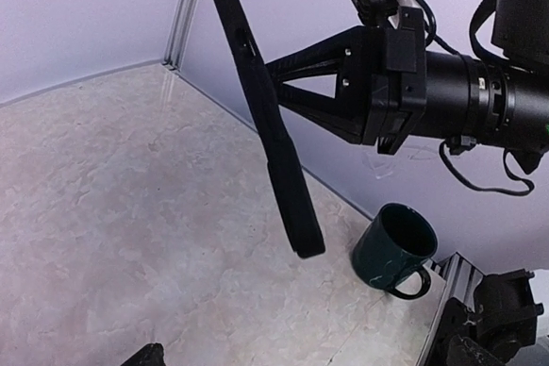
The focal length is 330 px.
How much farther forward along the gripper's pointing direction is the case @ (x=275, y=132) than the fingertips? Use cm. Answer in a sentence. The fingertips would draw level with the case @ (x=275, y=132) after a forward move of 6.9 cm.
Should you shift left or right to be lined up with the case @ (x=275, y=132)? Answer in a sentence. The case @ (x=275, y=132) lies to the gripper's left.
